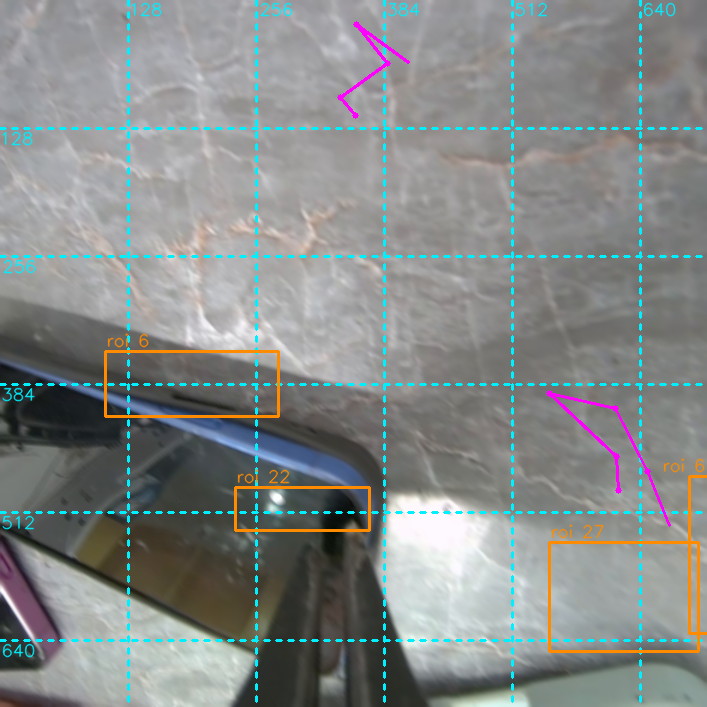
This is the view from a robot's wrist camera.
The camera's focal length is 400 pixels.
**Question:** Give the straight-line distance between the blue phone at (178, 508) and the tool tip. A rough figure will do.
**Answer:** 5 cm

